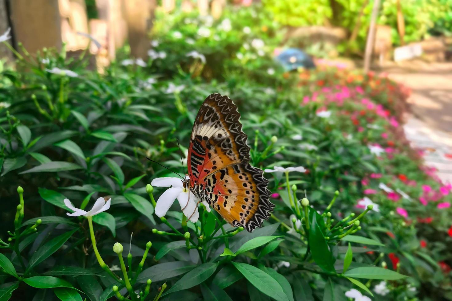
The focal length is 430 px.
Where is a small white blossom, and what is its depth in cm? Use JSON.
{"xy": [92, 212], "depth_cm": 18.9}
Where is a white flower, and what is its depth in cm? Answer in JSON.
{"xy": [178, 194], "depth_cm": 20.7}
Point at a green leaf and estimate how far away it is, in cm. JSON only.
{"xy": [374, 273], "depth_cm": 21.5}
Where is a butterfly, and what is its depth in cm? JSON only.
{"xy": [225, 166], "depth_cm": 22.1}
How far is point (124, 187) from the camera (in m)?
0.25
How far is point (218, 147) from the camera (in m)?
0.22
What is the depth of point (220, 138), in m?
0.22
